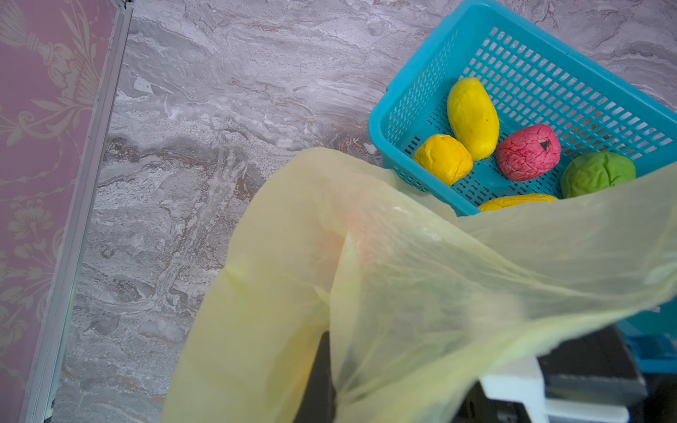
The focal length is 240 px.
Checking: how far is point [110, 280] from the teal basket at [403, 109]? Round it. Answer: Approximately 41 cm.
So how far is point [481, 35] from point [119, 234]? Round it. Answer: Approximately 54 cm.
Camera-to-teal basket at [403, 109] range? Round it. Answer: Approximately 30 cm.
